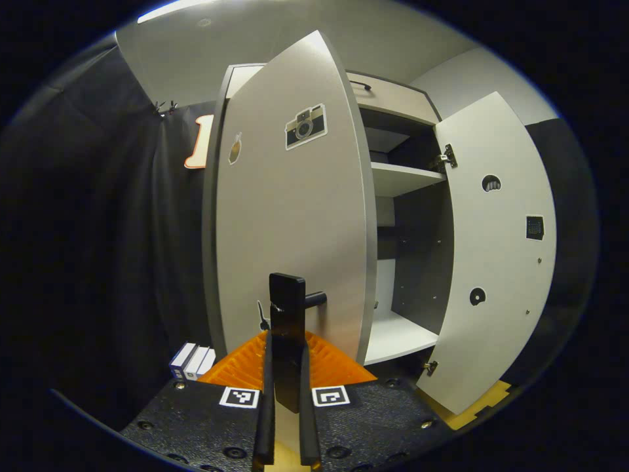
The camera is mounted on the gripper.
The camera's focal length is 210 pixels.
Question: Where along the depth axis is the point at (408,117), counting from the camera? Answer in cm. Leave out the unit.
Answer: 39.3

Question: Where along the depth axis is the point at (135,267), counting from the camera? Answer in cm. Leave out the unit.
Answer: 55.4

Question: Where along the depth axis is the point at (361,345), counting from the camera? Answer in cm. Leave out the unit.
Answer: 13.6

Question: Where along the depth axis is the point at (461,254), counting from the camera? Answer in cm. Leave out the unit.
Answer: 37.4

Question: Where along the depth axis is the point at (137,341), counting from the camera? Answer in cm. Leave out the unit.
Answer: 45.9

